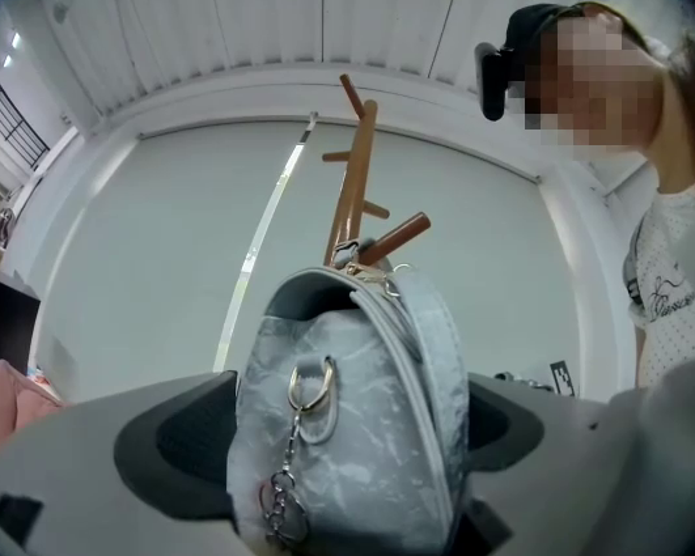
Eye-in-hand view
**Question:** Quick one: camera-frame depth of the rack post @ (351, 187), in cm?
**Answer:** 23.5 cm

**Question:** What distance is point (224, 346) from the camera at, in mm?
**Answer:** 571 mm

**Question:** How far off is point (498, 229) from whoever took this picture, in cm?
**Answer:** 86.2 cm

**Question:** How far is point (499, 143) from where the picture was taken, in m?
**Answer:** 1.014 m

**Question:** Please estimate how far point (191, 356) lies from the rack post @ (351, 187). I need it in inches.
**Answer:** 28.7 in

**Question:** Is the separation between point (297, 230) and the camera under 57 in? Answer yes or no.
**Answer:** yes

